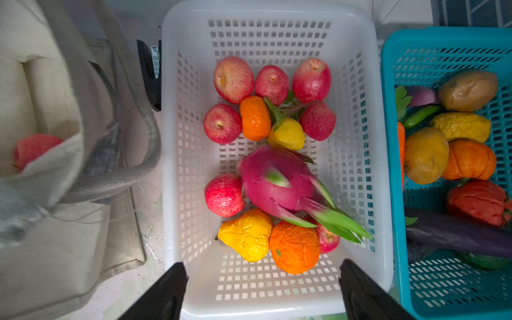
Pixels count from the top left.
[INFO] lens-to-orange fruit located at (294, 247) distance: 21.9 centimeters
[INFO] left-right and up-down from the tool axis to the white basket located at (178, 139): 9.5 centimeters to the left, then 1.9 centimeters up
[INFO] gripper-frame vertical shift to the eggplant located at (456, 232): 10.3 centimeters down
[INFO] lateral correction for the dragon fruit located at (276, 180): Right
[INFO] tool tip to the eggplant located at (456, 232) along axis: 12.3 centimeters
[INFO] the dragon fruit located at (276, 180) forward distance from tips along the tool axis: 11.8 centimeters
